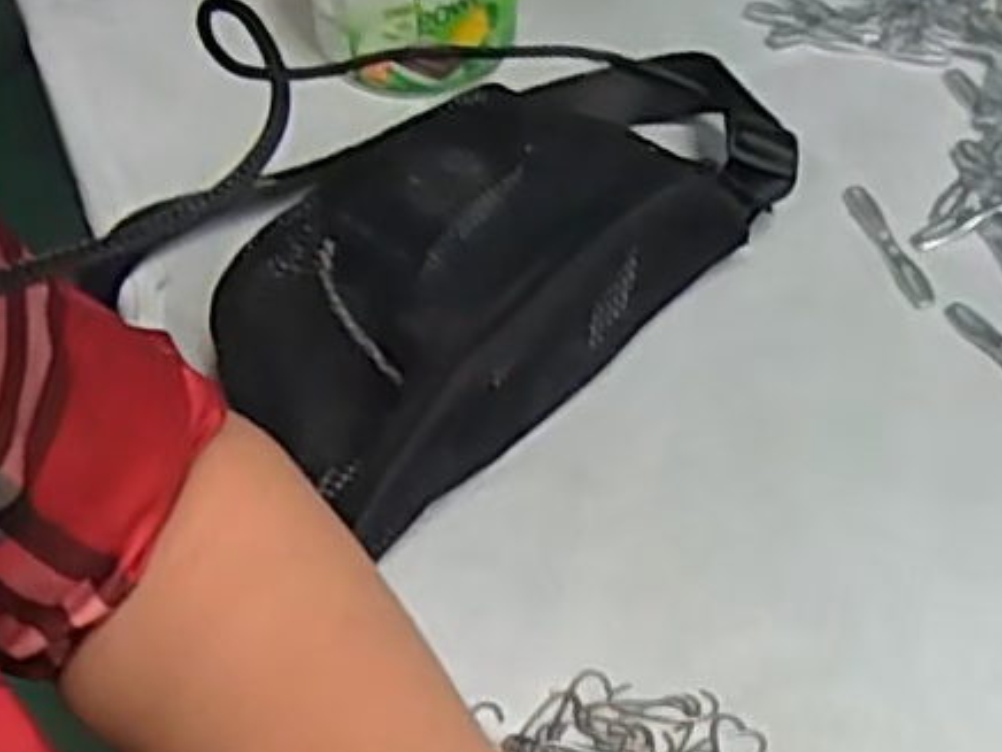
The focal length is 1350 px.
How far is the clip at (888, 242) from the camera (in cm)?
55.5
